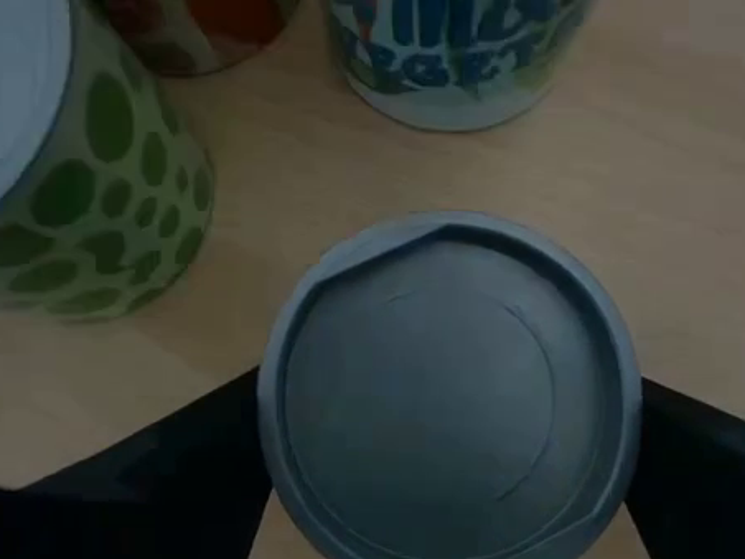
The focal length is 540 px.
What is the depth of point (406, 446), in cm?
9.5
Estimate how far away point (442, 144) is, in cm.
13.1
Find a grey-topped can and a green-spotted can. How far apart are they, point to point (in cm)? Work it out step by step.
Grey-topped can: at (447, 396), depth ~ 9.6 cm
Green-spotted can: at (53, 182), depth ~ 7.8 cm
Difference in the image plane ~ 6.9 cm
Depth difference = 9.6 - 7.8 = 1.8 cm
Total distance = sqrt(difference in the image plane**2 + depth difference**2) = sqrt(6.9**2 + 1.8**2) = 7.1 cm
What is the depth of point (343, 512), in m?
0.092
